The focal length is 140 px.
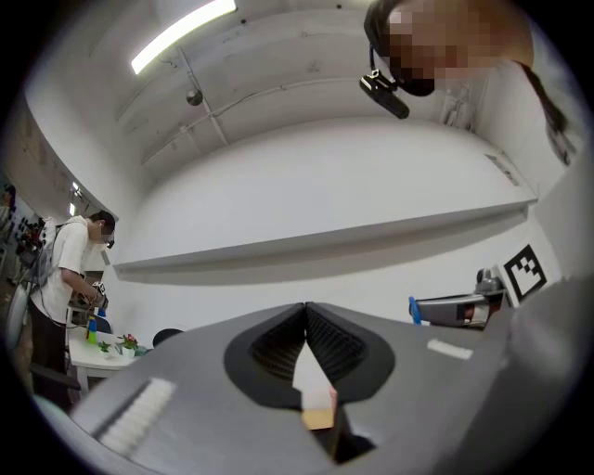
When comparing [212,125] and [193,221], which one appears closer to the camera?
[193,221]

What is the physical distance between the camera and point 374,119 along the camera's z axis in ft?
3.928

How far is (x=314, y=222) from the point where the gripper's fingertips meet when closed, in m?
0.514

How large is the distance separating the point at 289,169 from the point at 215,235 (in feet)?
1.995

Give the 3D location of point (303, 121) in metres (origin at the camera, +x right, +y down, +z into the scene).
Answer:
(0.059, -1.335, 1.361)

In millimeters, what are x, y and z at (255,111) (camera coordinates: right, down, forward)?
(-480, -1391, 1214)

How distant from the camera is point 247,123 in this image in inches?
51.99

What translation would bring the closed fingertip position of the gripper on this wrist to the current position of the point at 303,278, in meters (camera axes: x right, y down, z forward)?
(0.012, 0.146, 0.528)

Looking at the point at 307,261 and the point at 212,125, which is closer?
the point at 307,261

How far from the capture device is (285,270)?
0.675 metres

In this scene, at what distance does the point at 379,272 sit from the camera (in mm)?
578

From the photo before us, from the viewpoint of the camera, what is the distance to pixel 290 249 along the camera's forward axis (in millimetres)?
678

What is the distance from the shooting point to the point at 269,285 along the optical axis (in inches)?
25.63

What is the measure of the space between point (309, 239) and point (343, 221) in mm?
169

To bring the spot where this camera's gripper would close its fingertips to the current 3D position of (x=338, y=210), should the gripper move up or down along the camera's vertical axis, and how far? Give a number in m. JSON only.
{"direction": "up", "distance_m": 0.173}

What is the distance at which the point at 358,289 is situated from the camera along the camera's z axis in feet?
1.846

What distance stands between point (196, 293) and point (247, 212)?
580 mm

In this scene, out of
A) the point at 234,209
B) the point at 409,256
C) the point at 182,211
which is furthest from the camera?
the point at 182,211

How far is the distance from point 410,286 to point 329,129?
4.679 ft

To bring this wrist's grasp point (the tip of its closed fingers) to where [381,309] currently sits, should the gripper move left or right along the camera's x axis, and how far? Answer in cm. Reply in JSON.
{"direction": "right", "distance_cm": 34.3}

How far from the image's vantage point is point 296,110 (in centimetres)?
124.9

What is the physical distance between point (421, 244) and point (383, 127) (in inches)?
48.30

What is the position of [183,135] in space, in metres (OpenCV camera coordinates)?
(-1.485, -1.295, 1.254)

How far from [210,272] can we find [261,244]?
0.427 metres

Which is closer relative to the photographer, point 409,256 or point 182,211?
point 409,256

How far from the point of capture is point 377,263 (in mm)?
601

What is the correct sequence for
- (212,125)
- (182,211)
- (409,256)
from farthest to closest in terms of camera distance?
(212,125) → (182,211) → (409,256)
